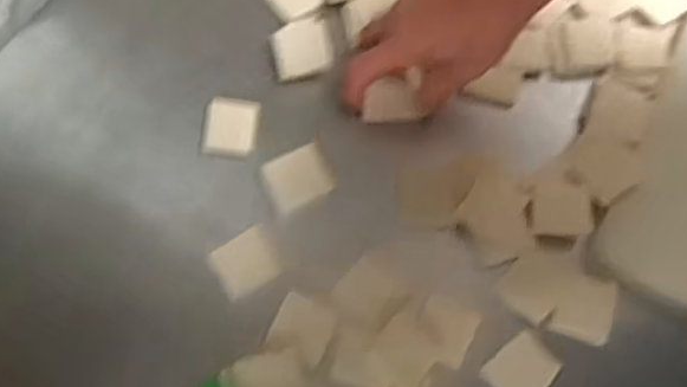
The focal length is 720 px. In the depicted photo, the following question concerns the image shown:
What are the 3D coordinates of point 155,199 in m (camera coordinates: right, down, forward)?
(-0.155, 0.005, 0.588)

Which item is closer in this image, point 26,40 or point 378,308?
point 378,308

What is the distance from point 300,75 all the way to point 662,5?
32.6 centimetres

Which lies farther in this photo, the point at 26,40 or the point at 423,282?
the point at 26,40

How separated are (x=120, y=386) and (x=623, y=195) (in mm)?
410

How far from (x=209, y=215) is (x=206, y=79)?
116mm

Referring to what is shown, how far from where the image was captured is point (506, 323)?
0.540 metres

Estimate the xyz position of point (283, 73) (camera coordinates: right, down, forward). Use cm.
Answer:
(-5.0, -9.9, 59.3)

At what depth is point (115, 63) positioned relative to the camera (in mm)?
599

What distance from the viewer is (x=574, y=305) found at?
1.785 feet

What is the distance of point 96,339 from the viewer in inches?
21.68

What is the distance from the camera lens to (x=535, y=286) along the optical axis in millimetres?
548

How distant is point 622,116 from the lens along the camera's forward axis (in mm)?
592

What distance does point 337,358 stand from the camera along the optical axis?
0.516 meters

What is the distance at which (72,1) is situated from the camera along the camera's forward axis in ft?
2.018

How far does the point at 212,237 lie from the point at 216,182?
0.044m

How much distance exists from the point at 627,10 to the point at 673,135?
12.4cm

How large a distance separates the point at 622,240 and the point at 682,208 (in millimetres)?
54

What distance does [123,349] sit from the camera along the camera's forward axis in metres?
0.550

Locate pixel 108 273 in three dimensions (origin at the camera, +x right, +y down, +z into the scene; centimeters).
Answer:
(-18.8, 6.4, 57.2)
